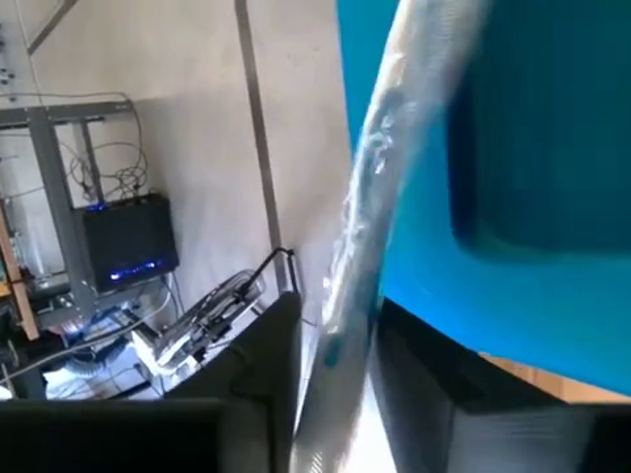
Between the point at (366,42) and the point at (224,162), the one closer to the camera is the point at (366,42).
The estimated distance from the point at (543,201) to the point at (195,224) is 2.24 m.
Between the point at (274,267) and the point at (543,201), the greater distance from the camera belongs to the point at (274,267).
The distance separating the point at (224,162) and the point at (274,267) is roughly 0.53 m.
The point at (609,196) has a depth from the camera of 0.14 m.
Between the point at (304,279) and the point at (366,42), the distance is 1.58 m.
Looking through the camera, the point at (195,224) is about 2.27 m away.
